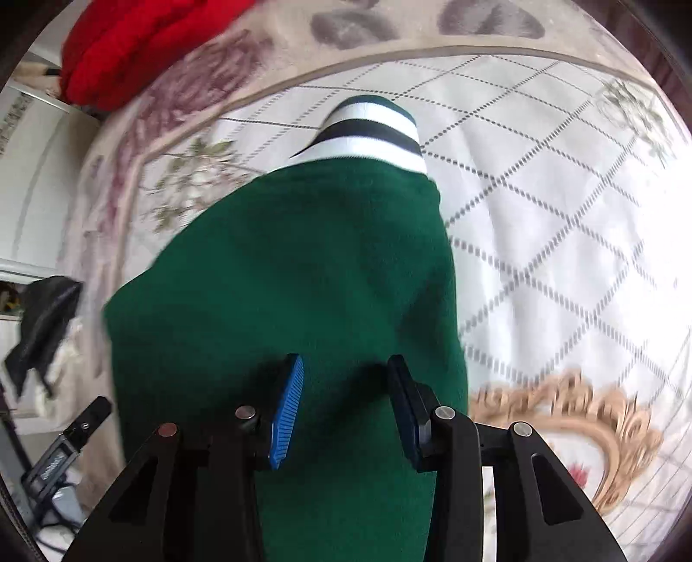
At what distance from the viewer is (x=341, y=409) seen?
116 millimetres

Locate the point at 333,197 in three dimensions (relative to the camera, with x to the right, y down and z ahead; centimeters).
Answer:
(-0.5, -5.4, 14.2)

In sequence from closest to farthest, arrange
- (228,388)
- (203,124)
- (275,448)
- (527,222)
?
(275,448), (228,388), (527,222), (203,124)

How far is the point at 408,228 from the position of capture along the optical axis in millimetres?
140

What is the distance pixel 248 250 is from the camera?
137 mm

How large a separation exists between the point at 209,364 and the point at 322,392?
56mm

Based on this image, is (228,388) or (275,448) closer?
(275,448)

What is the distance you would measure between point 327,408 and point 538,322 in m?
0.14

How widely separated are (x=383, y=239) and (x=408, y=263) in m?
0.02

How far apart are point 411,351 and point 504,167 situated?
0.522ft

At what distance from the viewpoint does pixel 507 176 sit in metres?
0.16

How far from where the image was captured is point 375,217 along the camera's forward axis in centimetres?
13.9

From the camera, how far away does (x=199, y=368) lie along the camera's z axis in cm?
11.4

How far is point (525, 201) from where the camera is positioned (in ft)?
0.51

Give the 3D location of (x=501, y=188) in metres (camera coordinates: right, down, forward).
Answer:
(0.119, -0.079, 0.162)

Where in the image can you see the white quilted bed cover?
[540, 215]

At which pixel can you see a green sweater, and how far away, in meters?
(302,281), 0.130 meters

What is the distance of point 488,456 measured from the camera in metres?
0.06

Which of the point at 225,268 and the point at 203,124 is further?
the point at 203,124
